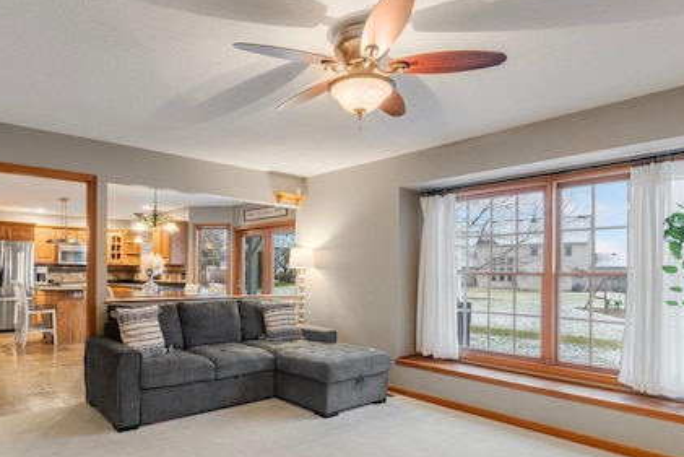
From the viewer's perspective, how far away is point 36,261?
871 cm

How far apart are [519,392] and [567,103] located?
2.30 m

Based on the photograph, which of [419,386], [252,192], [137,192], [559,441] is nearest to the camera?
[559,441]

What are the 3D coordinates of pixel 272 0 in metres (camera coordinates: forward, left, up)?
(2.18, 0.34, 1.04)

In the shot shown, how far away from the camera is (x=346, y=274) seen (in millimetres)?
5445

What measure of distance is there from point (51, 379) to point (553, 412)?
5.07m

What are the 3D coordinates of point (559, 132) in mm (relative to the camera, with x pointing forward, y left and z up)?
(3946, -1696, 734)

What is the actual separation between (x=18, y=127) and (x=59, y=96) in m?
0.95

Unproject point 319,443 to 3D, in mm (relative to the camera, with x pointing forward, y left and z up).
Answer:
(3180, 177, -1589)

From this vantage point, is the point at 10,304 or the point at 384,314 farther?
the point at 10,304

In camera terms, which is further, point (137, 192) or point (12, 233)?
point (12, 233)

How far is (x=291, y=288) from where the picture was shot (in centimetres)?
692

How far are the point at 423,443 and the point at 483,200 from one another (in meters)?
2.63

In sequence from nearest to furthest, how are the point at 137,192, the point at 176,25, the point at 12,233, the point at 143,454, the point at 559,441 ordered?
the point at 176,25, the point at 143,454, the point at 559,441, the point at 137,192, the point at 12,233

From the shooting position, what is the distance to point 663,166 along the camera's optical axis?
12.4 feet

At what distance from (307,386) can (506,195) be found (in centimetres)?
271

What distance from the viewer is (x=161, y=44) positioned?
2.51 meters

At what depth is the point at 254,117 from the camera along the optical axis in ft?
12.2

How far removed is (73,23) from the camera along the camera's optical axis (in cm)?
226

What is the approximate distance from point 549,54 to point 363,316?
324 cm

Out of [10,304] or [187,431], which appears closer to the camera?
[187,431]

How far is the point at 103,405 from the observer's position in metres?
3.49

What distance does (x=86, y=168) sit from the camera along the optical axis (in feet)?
13.4
